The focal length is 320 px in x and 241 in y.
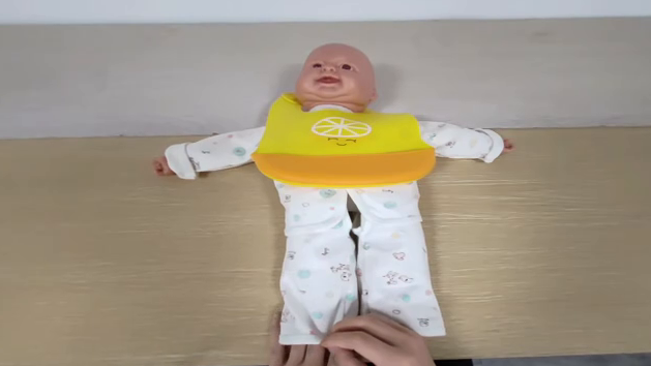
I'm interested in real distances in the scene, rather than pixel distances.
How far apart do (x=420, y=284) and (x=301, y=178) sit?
19.9 centimetres

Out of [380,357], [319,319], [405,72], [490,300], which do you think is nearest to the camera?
[380,357]

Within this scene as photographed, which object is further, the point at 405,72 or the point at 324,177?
the point at 405,72

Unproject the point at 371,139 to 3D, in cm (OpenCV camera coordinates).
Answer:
(5.6, -6.8, 39.5)

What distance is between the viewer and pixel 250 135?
0.481m

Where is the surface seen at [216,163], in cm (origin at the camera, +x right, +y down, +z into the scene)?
(-14.6, -3.3, 45.4)

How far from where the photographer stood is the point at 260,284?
37.2 cm

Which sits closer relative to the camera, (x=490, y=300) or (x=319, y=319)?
(x=319, y=319)

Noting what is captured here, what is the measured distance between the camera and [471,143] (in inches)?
17.33

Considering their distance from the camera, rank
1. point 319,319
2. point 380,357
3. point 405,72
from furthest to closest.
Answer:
1. point 405,72
2. point 319,319
3. point 380,357

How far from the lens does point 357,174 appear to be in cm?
36.3

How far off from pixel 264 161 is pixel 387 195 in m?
0.149

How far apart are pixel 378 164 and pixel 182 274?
0.956ft

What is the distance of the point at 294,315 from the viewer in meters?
0.313

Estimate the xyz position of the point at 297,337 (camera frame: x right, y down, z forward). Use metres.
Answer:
(-0.027, 0.194, 0.295)

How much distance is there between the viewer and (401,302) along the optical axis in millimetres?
305

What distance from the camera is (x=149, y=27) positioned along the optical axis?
0.769 m

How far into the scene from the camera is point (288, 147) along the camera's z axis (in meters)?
0.390

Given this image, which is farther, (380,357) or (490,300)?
(490,300)

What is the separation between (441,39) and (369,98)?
0.324m

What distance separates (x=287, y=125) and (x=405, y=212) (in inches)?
8.46

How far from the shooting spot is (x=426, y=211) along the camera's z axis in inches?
16.40

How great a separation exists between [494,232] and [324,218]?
226 mm
